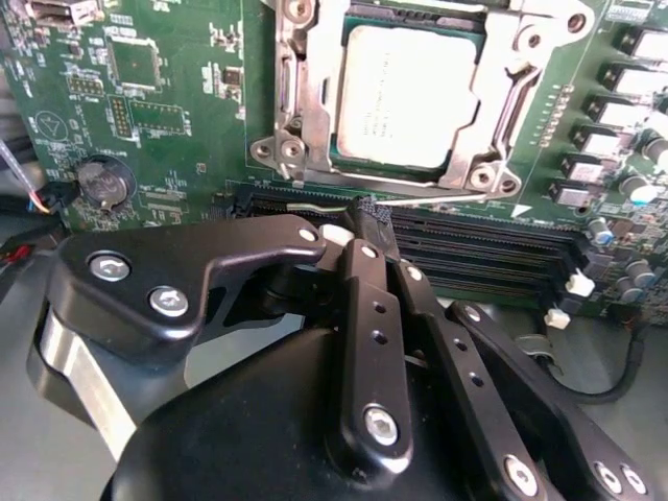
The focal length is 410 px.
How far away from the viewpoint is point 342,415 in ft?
0.21

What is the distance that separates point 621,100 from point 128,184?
181 millimetres

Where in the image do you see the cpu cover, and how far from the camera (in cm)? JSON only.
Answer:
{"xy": [309, 73], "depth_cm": 13.1}

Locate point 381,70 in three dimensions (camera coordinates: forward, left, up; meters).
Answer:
(0.127, -0.015, 0.055)

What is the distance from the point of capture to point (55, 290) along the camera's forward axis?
0.07 m

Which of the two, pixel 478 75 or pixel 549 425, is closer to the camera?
pixel 549 425

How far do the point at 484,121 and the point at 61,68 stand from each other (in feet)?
0.49

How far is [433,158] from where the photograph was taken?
144 millimetres

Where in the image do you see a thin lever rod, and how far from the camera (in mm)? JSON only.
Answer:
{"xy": [450, 197], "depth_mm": 160}

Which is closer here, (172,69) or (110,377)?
(110,377)

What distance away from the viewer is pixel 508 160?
0.15m

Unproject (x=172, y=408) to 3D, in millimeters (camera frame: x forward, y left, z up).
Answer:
(60, 23, -23)

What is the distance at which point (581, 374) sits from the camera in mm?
173

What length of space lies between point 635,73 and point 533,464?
11.7 cm

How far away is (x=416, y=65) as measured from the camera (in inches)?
4.92

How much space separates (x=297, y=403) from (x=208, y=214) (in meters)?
0.13

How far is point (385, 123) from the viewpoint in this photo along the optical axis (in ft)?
0.45

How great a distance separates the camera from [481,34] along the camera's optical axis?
120 millimetres

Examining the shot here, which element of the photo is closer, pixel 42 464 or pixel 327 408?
pixel 327 408
